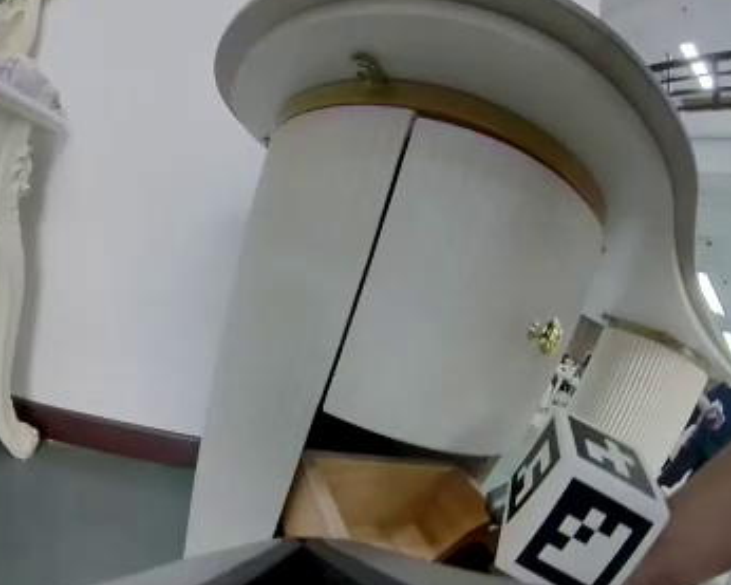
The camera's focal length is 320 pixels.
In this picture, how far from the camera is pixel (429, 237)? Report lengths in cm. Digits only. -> 22.4
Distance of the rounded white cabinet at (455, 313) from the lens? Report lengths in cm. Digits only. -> 22.5
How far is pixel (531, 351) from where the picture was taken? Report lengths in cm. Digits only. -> 24.1
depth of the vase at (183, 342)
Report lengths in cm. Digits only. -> Can't see any vase.
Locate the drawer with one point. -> (383, 507)
